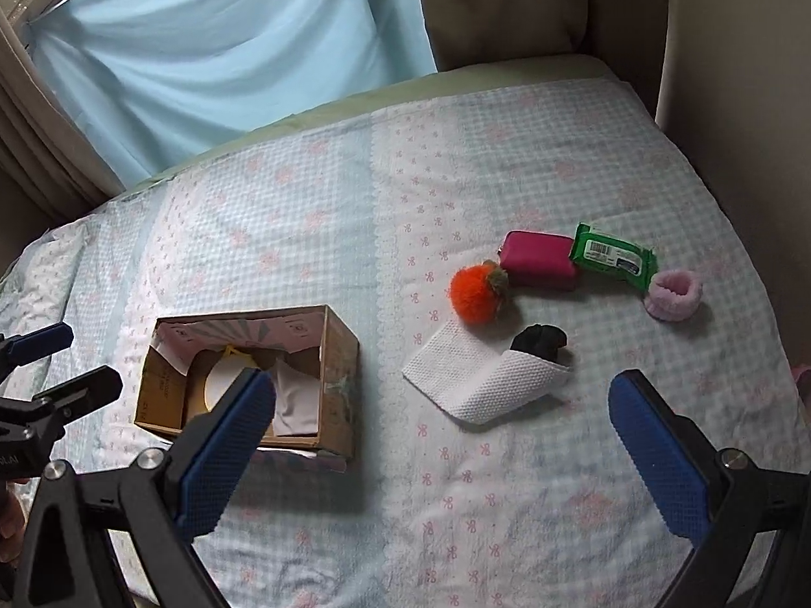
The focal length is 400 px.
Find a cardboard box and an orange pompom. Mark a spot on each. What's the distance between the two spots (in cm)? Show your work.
Cardboard box: at (179, 354), depth ≈ 52.2 cm
Orange pompom: at (475, 295), depth ≈ 47.1 cm
Difference in the image plane ≈ 46.7 cm
Depth difference = 52.2 - 47.1 = 5.1 cm
Distance = sqrt(difference in the image plane^2 + depth difference^2) = sqrt(46.7^2 + 5.1^2) = 47.0 cm
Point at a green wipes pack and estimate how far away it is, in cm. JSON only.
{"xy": [598, 251], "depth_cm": 46.8}
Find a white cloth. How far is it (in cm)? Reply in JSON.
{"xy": [475, 383], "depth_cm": 44.3}
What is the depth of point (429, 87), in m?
0.822
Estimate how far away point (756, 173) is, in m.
0.553
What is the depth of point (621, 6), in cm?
68.4
